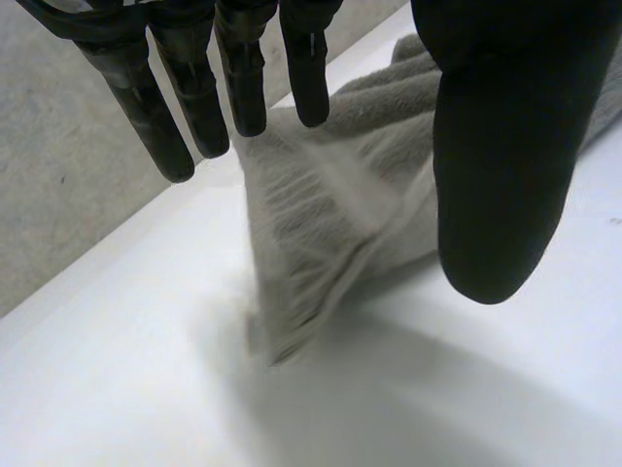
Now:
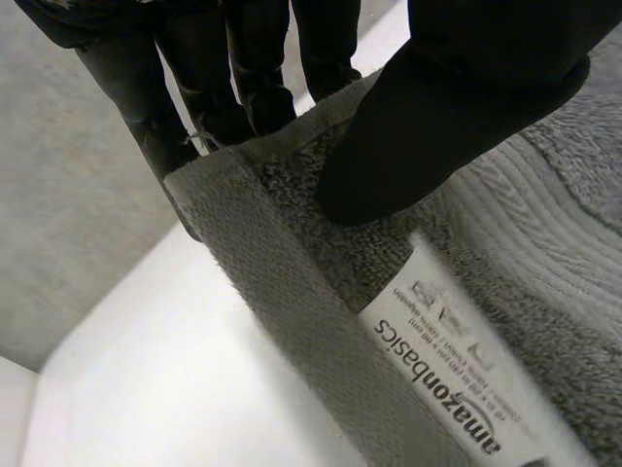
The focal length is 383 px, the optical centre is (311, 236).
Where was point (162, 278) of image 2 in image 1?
[35, 322]
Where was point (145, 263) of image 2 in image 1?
[27, 304]
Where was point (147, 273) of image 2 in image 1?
[24, 316]
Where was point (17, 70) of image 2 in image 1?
out of view
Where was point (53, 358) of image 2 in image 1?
out of view
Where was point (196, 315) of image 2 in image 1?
[47, 366]
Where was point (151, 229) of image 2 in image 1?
[40, 268]
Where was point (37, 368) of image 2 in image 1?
out of view
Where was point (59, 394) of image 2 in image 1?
out of view
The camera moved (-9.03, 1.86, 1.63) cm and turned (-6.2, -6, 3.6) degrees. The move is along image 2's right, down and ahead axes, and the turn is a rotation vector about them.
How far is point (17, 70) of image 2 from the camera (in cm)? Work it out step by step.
Same point in image 1: out of view, so can't triangulate
Depth by eye ≈ 45.9 cm
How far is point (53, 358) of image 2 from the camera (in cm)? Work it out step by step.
Same point in image 1: out of view, so can't triangulate
Depth by eye ≈ 52.6 cm
